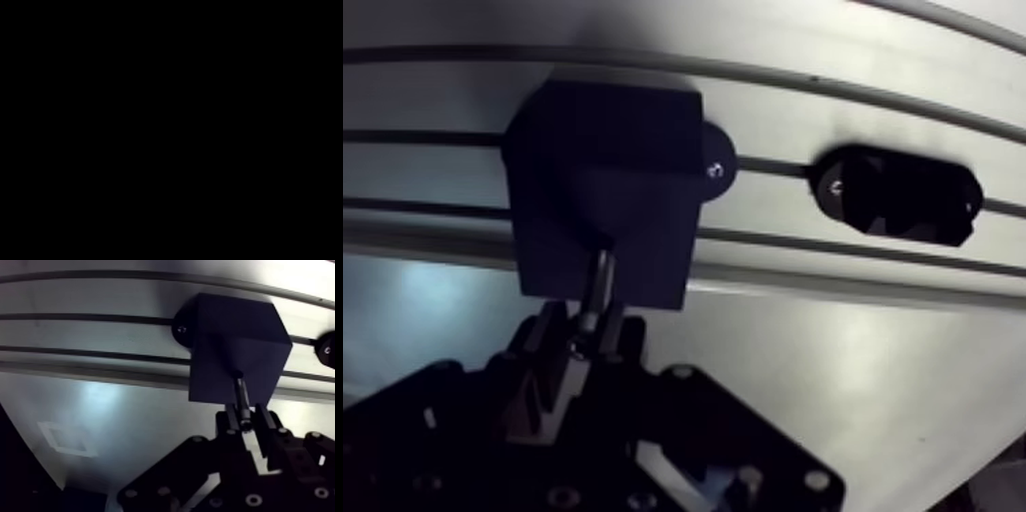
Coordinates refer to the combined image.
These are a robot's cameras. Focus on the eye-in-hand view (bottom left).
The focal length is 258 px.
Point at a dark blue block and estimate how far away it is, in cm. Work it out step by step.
Pixel: (235, 341)
Edges: (192, 348), (289, 352)
Size in the image = sqrt((289 - 192)**2 + (352 - 348)**2) = 97 px
Actual size ~ 7.7 cm
Distance from the camera = focal length * actual size / size in the image = 258 * 7.7 / 97 = 20.5 cm
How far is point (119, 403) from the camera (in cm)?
32.4
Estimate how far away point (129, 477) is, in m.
0.484
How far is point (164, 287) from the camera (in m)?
0.226
